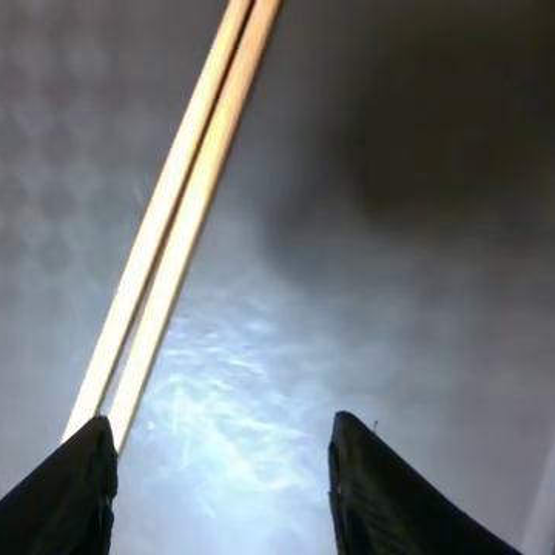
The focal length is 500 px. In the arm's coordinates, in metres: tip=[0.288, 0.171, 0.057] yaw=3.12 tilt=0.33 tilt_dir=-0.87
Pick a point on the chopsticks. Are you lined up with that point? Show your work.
Chopsticks: at (179, 218)
Where the gripper would land: (258, 351)
Error right in the picture ≈ -0.025 m
Error up in the picture ≈ 0.041 m
Picture right, in the arm's axes = (cos(yaw), sin(yaw)) = (cos(3.12), sin(3.12)) = (-1.000, 0.022)
Picture up, in the arm's axes = (-sin(yaw), cos(yaw)) = (-0.022, -1.000)
Move = error right × picture right + error up × picture up = -0.025 × (-1.000, 0.022) + 0.041 × (-0.022, -1.000) = (0.024, -0.042) m
Goal = tip + move = (0.288, 0.171) + (0.024, -0.042) = (0.312, 0.129) m
Length of the move = √(0.024² + (-0.042)²) = 0.048 m
Lined up (within 0.02 m)? 0.048 ≥ 0.02, so no
